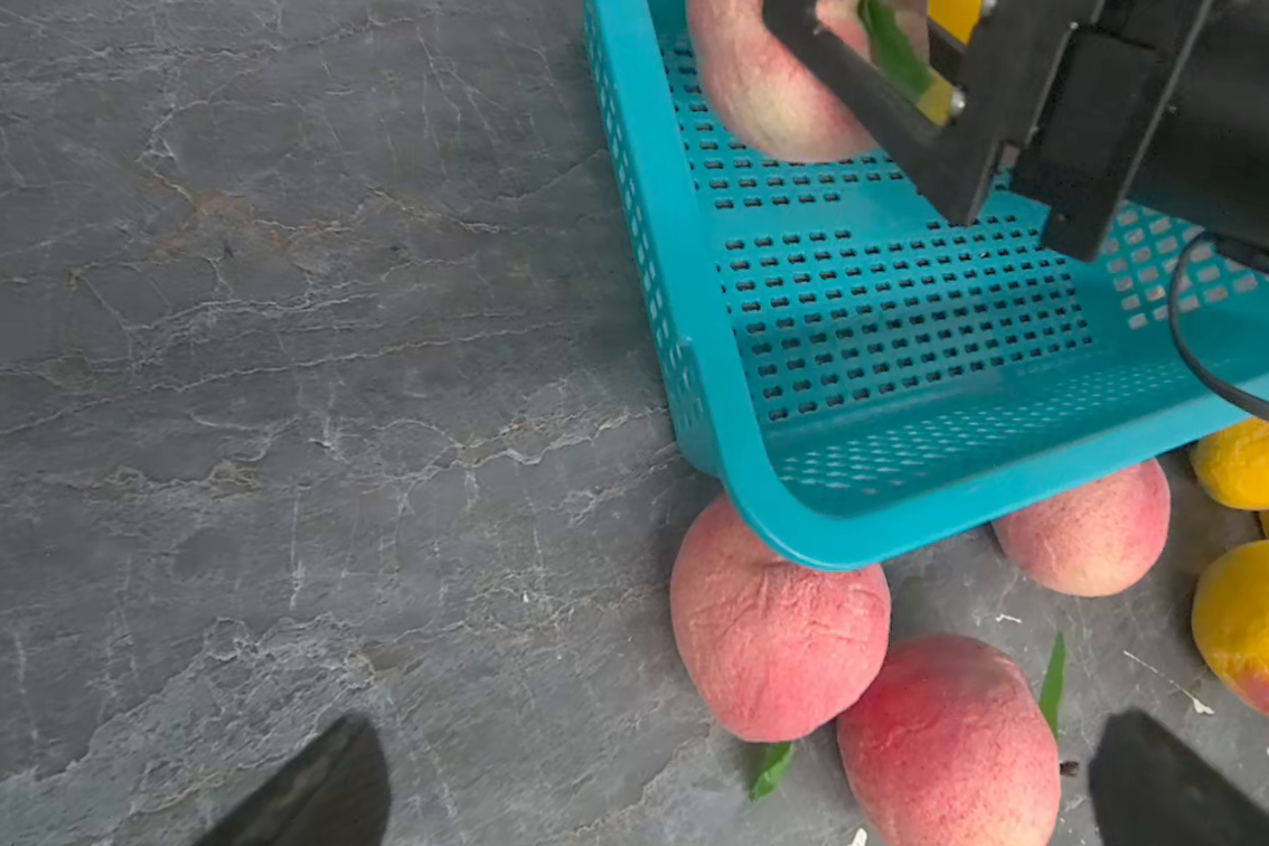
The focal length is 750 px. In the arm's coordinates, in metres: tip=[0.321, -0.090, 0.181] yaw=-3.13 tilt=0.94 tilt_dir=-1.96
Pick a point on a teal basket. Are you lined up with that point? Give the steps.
Teal basket: at (912, 372)
Going straight down, the gripper lands at: (480, 678)
Gap right in the picture ≈ 0.182 m
Gap up in the picture ≈ 0.120 m
Picture right, in the arm's axes = (cos(yaw), sin(yaw)) = (cos(-3.13), sin(-3.13)) = (-1.000, -0.012)
Picture up, in the arm's axes = (-sin(yaw), cos(yaw)) = (0.012, -1.000)
Move = gap right × picture right + gap up × picture up = 0.182 × (-1.000, -0.012) + 0.120 × (0.012, -1.000) = (-0.181, -0.122) m
Target = tip + move = (0.321, -0.090) + (-0.181, -0.122) = (0.140, -0.212) m
Distance to move = √((-0.181)² + (-0.122)²) = 0.218 m
Lined up (within 0.02 m)? 0.218 ≥ 0.02, so no
